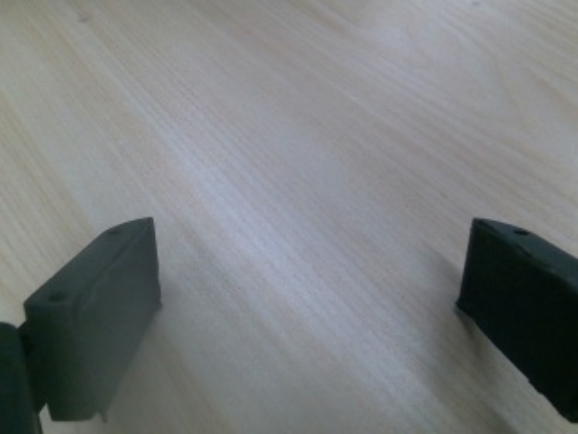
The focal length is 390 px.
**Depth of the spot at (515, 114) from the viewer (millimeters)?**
around 135 millimeters

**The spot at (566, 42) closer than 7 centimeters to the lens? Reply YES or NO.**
NO

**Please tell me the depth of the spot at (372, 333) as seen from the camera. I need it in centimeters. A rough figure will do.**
around 10 centimeters

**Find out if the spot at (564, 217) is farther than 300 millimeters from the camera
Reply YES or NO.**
NO

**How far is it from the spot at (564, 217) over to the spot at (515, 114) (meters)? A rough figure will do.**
around 0.04 meters

